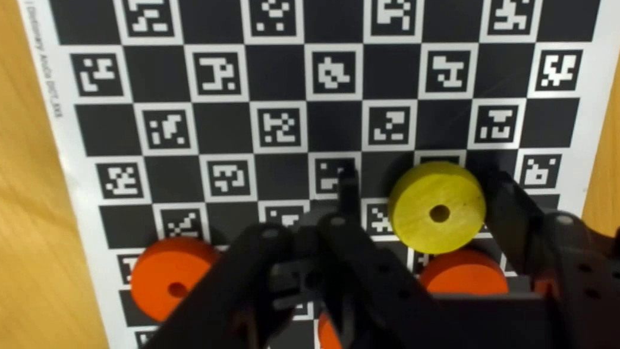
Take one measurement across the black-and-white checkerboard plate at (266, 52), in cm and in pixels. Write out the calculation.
Physical span ≈ 19.9 cm
Edge pixels: (54, 134), (598, 134)
Apparent span = 598 - 54 = 544 px
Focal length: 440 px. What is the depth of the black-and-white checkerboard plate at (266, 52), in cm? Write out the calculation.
Distance from the camera = focal length × physical span / apparent span = 440 × 19.9 / 544 = 16.1 cm
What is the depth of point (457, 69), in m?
0.154
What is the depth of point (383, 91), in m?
0.155
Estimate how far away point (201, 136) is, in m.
0.158
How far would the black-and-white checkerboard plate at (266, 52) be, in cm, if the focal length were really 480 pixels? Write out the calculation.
Distance from the camera = focal length × physical span / apparent span = 480 × 19.9 / 544 = 17.6 cm
